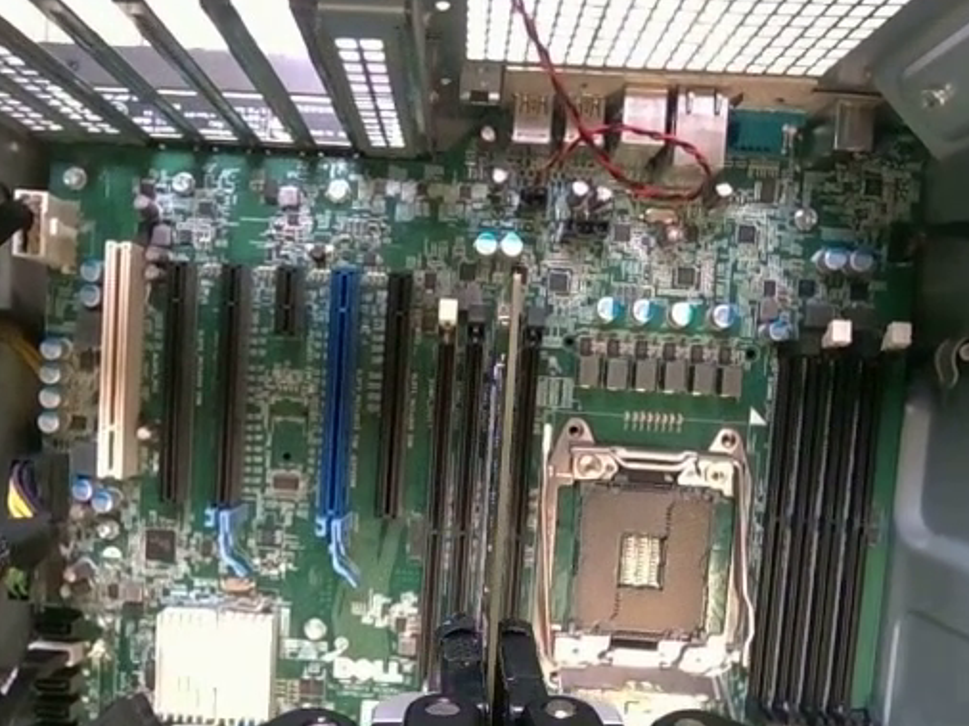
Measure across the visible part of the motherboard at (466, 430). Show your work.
Physical size ≈ 32.4 cm
Edges: (44, 437), (898, 424)
Size in the image = √((898 - 44)² + (437 - 424)²) = 854 px
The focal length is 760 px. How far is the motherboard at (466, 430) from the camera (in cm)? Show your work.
Depth = focal length × physical size / size in the image = 760 × 32.4 / 854 = 28.8 cm
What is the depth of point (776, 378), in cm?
28.0
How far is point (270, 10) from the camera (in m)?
0.179
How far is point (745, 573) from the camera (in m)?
0.279
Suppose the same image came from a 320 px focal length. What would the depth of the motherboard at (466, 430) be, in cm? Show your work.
Depth = focal length × physical size / size in the image = 320 × 32.4 / 854 = 12.1 cm
